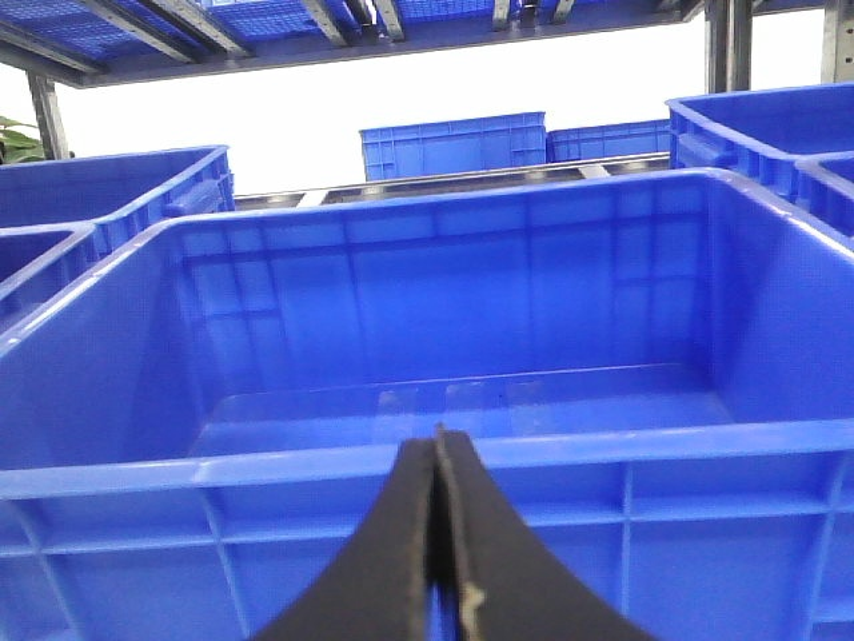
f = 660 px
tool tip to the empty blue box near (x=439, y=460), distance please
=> Something like 17 millimeters.
